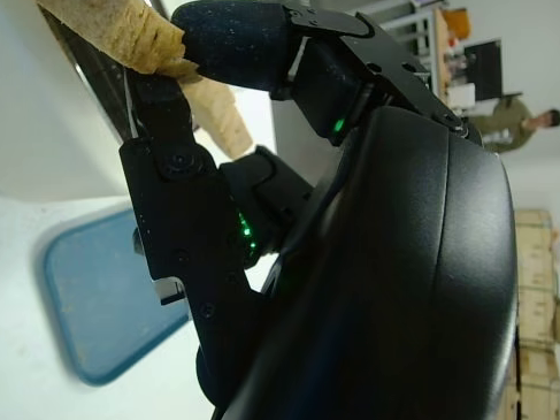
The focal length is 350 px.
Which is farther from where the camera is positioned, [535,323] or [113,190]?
[535,323]

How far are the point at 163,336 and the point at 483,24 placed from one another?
4.806m

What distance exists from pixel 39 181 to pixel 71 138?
0.080m

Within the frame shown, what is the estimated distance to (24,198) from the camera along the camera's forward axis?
0.941 feet

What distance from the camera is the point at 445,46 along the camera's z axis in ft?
10.947

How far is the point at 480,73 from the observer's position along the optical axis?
3723 mm

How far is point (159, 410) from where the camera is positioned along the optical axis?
43.1cm

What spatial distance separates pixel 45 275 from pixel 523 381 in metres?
3.437

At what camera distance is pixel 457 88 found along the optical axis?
327.3 centimetres

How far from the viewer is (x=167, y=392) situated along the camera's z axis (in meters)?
0.442

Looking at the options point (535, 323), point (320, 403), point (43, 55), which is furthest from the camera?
point (535, 323)

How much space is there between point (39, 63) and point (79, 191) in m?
0.091

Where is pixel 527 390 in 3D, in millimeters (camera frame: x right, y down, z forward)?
(1883, 1372, 2752)

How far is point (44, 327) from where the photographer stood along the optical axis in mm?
320

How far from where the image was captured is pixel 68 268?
13.10 inches

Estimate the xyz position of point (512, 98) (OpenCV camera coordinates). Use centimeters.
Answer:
(256.2, -123.3, 379.9)

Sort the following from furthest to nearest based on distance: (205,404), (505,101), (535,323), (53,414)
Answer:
(505,101) > (535,323) > (205,404) > (53,414)

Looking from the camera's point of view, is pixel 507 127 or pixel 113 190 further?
pixel 507 127

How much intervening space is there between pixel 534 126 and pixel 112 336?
4580mm

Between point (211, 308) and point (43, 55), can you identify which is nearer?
point (211, 308)

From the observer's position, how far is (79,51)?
7.48 inches

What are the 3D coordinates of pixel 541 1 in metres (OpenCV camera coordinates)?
(2.801, -2.229, 3.585)

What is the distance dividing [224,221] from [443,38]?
390.3cm
